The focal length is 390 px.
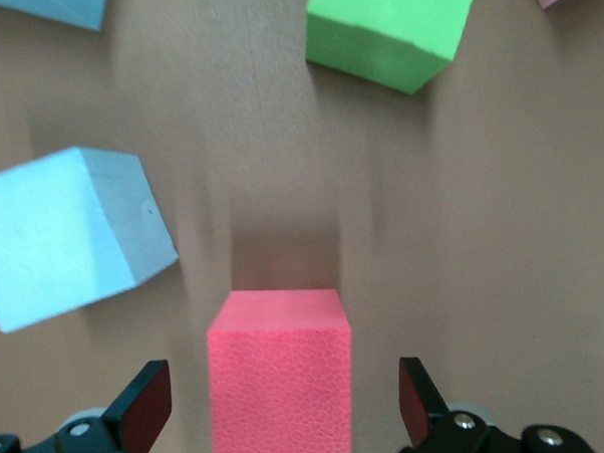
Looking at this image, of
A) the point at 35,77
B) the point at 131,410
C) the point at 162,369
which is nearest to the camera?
the point at 131,410

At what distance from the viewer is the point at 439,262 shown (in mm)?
222

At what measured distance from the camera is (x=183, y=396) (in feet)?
0.753

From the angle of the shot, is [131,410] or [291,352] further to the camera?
[291,352]

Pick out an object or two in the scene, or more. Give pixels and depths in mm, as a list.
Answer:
- red block [278,373]: 161 mm
- green block [388,26]: 151 mm

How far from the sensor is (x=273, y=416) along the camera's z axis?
0.533ft

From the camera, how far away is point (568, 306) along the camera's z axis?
226 millimetres

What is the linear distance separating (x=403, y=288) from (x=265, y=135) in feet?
0.384

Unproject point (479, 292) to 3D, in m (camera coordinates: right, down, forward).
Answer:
(0.104, 0.039, 0.224)

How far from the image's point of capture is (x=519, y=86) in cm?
21.1

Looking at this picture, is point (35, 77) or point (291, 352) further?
point (35, 77)

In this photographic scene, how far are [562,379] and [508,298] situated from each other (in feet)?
0.207

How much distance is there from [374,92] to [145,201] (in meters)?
0.135

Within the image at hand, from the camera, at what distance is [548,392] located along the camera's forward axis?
9.15 inches

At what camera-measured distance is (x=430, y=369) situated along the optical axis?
0.229 meters

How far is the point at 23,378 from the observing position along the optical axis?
227mm

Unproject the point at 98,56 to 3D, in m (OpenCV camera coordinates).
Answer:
(-0.108, -0.090, 0.206)

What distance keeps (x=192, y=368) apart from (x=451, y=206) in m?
0.176
